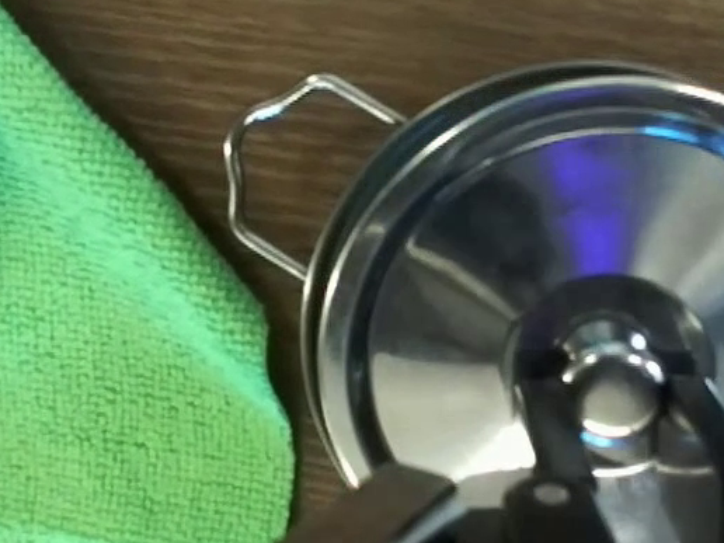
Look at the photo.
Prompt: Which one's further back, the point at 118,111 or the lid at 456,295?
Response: the point at 118,111

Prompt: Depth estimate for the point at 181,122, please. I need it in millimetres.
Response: approx. 235 millimetres

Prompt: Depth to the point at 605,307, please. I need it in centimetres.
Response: approx. 17.3 centimetres

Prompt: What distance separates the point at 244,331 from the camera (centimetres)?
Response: approx. 22.0 centimetres

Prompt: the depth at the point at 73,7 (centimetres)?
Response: approx. 23.7 centimetres

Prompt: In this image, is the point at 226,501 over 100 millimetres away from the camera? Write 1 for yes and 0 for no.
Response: 1

